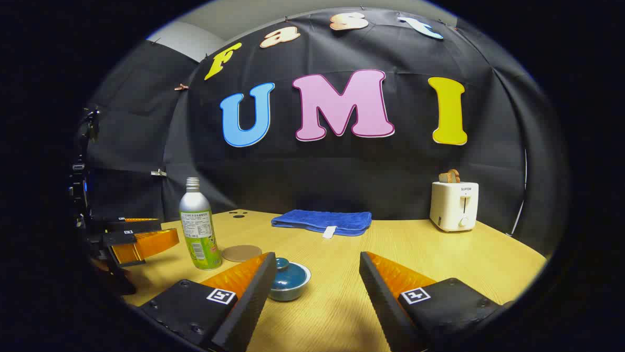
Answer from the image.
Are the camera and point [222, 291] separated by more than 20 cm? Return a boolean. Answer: False
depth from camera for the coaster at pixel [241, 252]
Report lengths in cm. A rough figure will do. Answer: About 33 cm.
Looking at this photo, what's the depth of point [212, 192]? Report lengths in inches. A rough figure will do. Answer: About 35 in.
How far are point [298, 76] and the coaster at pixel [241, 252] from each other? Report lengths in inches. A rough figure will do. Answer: About 30 in.
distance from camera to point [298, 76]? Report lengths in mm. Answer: About 620 mm.
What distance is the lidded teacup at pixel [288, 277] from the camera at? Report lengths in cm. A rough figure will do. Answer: About 18 cm.
